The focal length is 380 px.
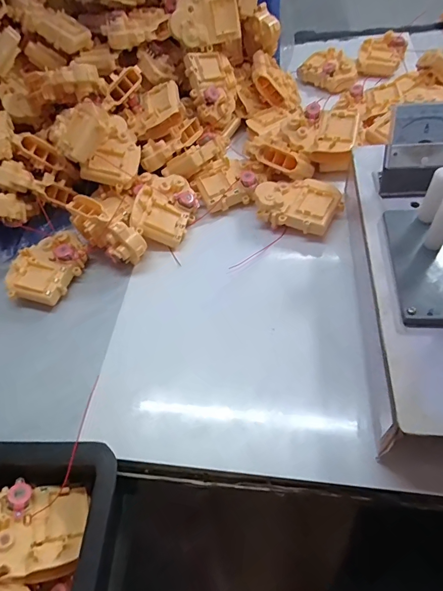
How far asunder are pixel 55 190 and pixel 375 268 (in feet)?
1.295

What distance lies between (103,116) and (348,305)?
35.7 cm

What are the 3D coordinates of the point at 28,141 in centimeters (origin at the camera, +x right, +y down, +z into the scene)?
(-23.8, -19.0, 46.6)

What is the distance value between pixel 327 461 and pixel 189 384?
14.6 centimetres

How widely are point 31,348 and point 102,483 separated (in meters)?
0.179

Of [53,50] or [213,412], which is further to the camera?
[53,50]

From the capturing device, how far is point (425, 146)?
1.140ft

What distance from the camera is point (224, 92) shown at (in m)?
0.544

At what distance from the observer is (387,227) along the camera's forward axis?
35.5 centimetres

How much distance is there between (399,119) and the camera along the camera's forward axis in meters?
0.346

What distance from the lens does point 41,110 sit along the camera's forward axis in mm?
517

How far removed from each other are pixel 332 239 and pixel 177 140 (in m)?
0.244

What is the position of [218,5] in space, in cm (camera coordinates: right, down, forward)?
(-0.3, -38.8, 50.5)

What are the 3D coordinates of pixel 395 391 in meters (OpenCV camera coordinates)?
(0.125, 0.069, 0.273)

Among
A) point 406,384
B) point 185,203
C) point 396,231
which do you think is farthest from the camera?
point 185,203

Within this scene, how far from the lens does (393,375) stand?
279mm

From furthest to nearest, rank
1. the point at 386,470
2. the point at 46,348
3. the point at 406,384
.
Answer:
1. the point at 46,348
2. the point at 386,470
3. the point at 406,384

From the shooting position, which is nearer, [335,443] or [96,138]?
[335,443]

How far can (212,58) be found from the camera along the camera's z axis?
53.5 centimetres

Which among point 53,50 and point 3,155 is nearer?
point 3,155

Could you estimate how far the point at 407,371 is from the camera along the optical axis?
0.916 feet

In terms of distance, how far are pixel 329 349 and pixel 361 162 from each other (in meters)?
0.211

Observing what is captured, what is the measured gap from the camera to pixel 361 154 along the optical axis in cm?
42.2
